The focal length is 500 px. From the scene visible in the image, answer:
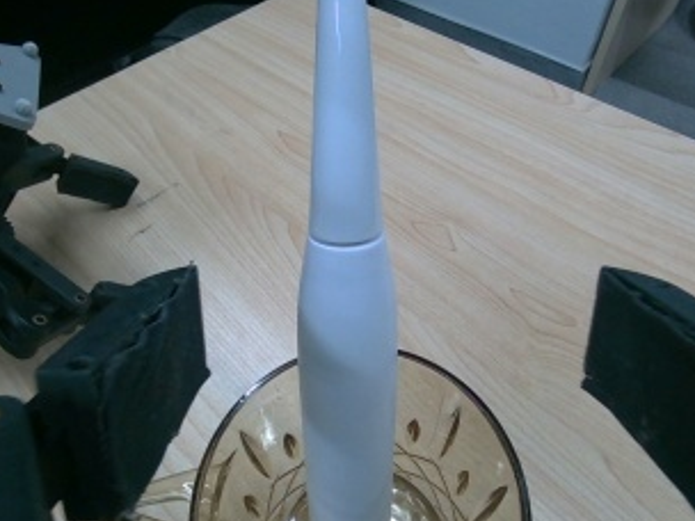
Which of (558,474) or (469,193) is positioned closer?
(558,474)

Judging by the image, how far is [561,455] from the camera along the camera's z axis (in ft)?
0.692

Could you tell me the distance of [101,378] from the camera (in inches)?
2.47

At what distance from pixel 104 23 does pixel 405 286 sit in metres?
1.333

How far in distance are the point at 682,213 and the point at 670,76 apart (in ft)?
4.263

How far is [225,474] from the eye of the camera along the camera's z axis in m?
0.131

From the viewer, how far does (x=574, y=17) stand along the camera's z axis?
3.872 feet

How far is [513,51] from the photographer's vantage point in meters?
1.325

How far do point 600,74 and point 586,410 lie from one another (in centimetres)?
128.3

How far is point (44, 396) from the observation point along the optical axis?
6.2 cm

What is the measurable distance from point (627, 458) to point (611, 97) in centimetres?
129.5

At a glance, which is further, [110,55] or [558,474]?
[110,55]

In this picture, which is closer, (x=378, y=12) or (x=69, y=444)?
(x=69, y=444)

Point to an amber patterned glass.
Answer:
[488,444]

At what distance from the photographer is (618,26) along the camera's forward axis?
3.776 ft

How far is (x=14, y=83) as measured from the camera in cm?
19.1

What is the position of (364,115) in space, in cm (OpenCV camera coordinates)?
(0.3, -2.4, 8.2)

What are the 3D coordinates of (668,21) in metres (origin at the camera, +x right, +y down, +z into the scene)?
(0.969, -0.721, 1.476)
